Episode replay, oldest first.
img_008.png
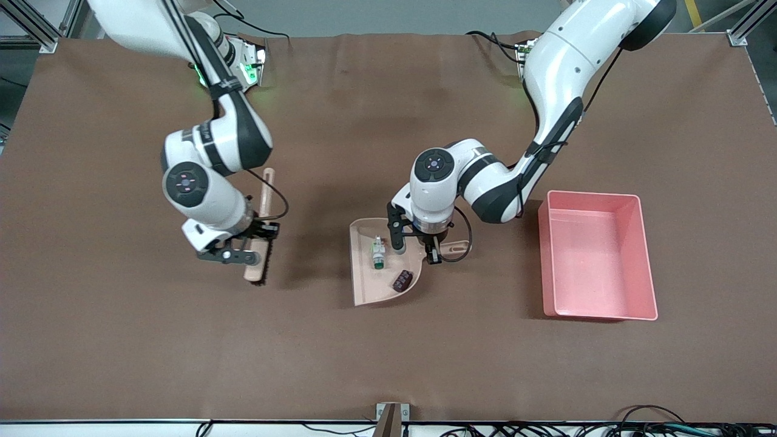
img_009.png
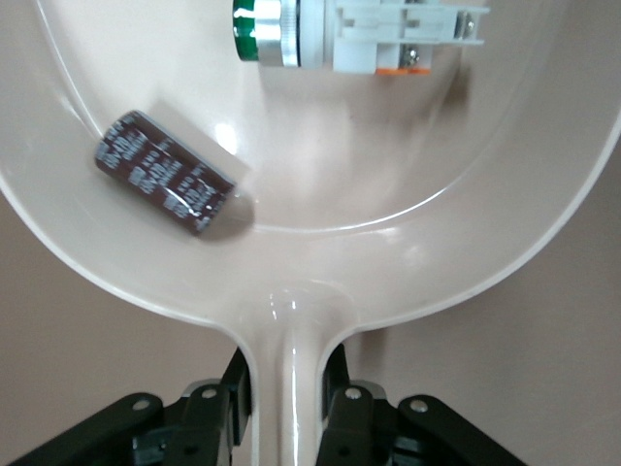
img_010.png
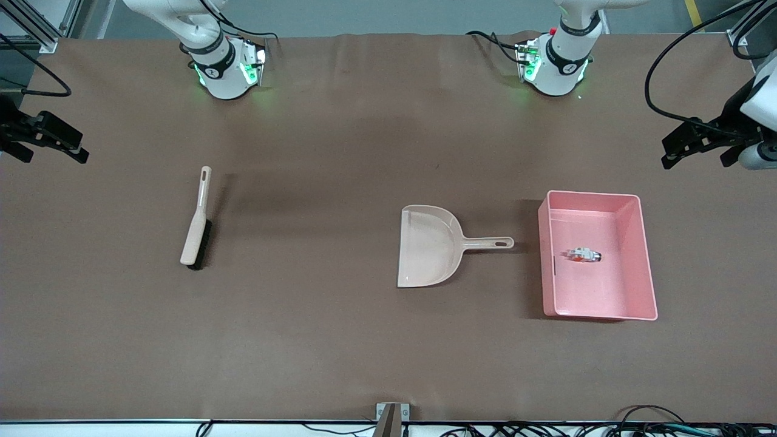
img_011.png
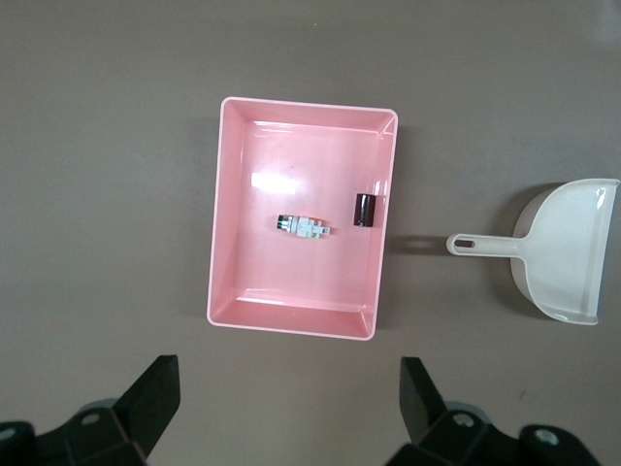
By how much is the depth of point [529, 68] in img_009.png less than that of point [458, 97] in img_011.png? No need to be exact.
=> 0.45 meters.
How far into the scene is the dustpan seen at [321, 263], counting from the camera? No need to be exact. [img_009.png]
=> About 0.17 meters.
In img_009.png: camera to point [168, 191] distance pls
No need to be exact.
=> About 0.16 meters.
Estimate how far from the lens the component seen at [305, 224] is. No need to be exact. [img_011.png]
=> About 0.59 meters.
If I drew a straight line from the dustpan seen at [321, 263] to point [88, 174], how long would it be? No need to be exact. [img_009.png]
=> About 0.10 meters.
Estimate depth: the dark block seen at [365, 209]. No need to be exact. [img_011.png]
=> About 0.59 meters.
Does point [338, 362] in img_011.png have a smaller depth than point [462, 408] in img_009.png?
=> No.
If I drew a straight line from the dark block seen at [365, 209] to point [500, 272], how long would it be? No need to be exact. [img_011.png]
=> About 0.25 meters.
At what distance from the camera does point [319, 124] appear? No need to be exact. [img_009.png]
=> About 0.17 meters.
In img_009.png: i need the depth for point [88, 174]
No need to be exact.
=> About 0.15 meters.
